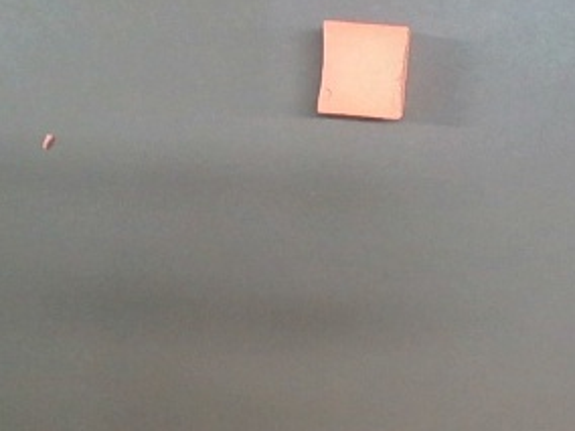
Question: How far is pixel (x=549, y=387) from me, looking through this camera?
Answer: 63.4 centimeters.

Question: How far is pixel (x=424, y=324) from me, looking through this camera?
Answer: 64.5 centimeters.

Question: How far is pixel (x=505, y=397) from me, looking through this camera?
Answer: 64.3 centimeters.

Question: How far is pixel (x=27, y=108) from me, looking through this camera?
Answer: 67.4 centimeters.

Question: How far is pixel (x=108, y=389) from me, looking through this camera?
Answer: 71.1 centimeters.

Question: How far is pixel (x=290, y=342) from me, looking through this camera?
Answer: 67.1 centimeters.

Question: Depth of pixel (x=422, y=31) from the viewer?
Answer: 60.4 centimeters.

Question: How far is pixel (x=27, y=108) away from pixel (x=290, y=342)?
Answer: 28.2 centimeters.

